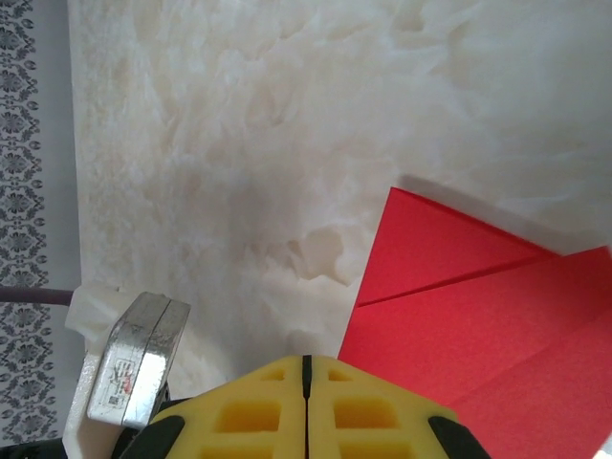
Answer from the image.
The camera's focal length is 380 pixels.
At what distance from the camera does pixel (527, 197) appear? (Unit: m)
about 0.119 m

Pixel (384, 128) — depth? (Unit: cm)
about 15.7 cm

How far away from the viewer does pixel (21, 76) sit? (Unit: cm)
about 55.8 cm

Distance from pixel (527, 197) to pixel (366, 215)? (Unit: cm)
about 6.5 cm

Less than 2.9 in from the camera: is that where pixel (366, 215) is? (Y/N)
N

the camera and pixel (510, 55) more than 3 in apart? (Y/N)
Y

